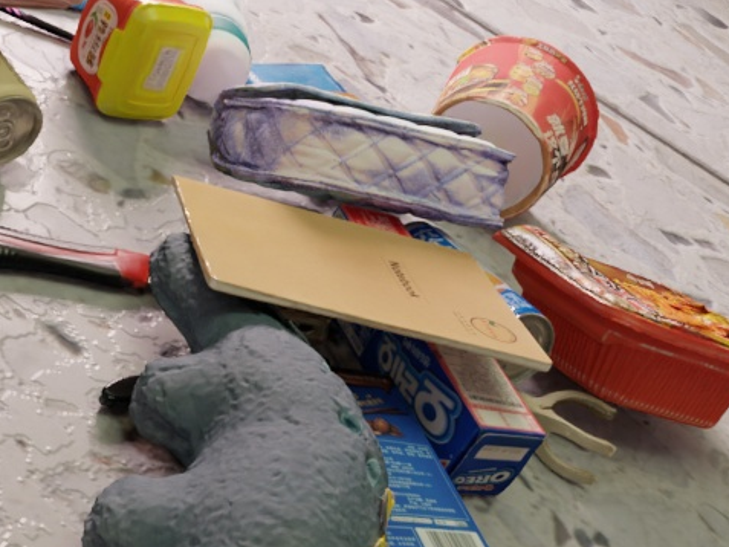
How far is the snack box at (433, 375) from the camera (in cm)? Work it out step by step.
Edge pixels: (337, 210), (519, 474)
True span: about 20.0 cm
Span in the image = sqrt((519 - 337)^2 + (474 - 210)^2) = 321 px
Focal length: about 1400 px
Depth = focal length * true span / span in the image = 1400 * 20.0 / 321 = 87.2 cm
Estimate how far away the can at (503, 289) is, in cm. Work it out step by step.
Edge pixels: (420, 218), (529, 375)
True span: about 12.6 cm
Span in the image = sqrt((529 - 420)^2 + (375 - 218)^2) = 191 px
Depth = focal length * true span / span in the image = 1400 * 12.6 / 191 = 92.4 cm
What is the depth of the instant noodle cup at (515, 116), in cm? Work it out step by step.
Edge pixels: (475, 44), (563, 176)
True span: about 13.0 cm
Span in the image = sqrt((563 - 475)^2 + (176 - 44)^2) = 159 px
Depth = focal length * true span / span in the image = 1400 * 13.0 / 159 = 114.5 cm
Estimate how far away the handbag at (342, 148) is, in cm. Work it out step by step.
Edge pixels: (209, 123), (506, 183)
True span: about 21.1 cm
Span in the image = sqrt((506 - 209)^2 + (183 - 123)^2) = 303 px
Depth = focal length * true span / span in the image = 1400 * 21.1 / 303 = 97.5 cm
